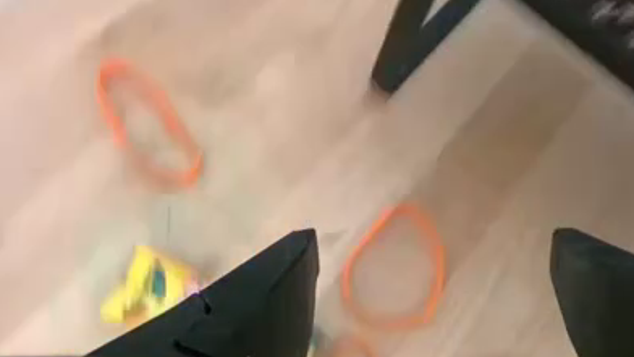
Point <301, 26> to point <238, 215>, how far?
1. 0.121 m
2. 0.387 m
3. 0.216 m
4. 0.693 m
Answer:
1. 0.121 m
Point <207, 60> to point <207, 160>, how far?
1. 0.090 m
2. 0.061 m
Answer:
2. 0.061 m
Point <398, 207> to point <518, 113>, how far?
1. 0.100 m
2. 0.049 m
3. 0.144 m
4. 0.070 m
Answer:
1. 0.100 m
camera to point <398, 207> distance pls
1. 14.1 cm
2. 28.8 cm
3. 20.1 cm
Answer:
2. 28.8 cm
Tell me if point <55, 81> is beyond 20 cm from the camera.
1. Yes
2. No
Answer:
1. Yes
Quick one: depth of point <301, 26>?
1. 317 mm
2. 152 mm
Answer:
1. 317 mm
